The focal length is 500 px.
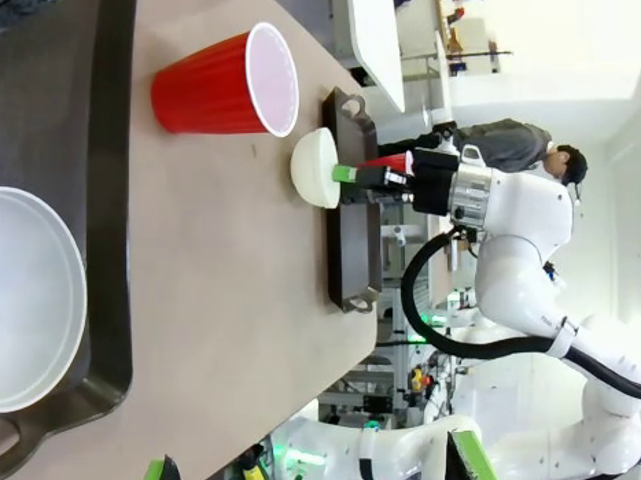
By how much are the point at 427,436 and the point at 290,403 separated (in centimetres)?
38.1

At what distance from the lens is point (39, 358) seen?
0.245m

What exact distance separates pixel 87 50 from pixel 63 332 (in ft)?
0.697

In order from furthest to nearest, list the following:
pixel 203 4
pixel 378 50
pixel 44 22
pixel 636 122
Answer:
pixel 636 122, pixel 378 50, pixel 203 4, pixel 44 22

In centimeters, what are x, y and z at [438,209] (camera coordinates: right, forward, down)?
(16.4, 67.9, -4.4)

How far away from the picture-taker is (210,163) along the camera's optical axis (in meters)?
0.499

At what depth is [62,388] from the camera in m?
0.299

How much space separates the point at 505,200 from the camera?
0.647 metres

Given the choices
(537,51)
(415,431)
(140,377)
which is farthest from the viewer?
(537,51)

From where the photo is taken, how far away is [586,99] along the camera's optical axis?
3.822 metres

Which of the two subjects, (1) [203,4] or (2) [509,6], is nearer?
(1) [203,4]

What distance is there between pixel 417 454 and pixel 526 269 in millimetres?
459

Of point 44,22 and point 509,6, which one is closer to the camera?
point 44,22

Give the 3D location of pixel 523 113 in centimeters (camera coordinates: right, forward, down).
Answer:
(193.2, 437.2, -121.4)

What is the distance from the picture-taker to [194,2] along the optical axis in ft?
1.538

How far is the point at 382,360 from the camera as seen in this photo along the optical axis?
102.47 inches

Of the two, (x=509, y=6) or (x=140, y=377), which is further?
(x=509, y=6)

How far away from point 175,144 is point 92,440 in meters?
0.269

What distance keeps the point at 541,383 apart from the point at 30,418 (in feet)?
14.220

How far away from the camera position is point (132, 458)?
35.9 cm

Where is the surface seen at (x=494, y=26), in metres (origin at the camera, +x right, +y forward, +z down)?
(1.658, 4.224, -2.018)

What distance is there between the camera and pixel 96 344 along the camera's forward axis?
0.330 metres

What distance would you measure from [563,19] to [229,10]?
4202 millimetres
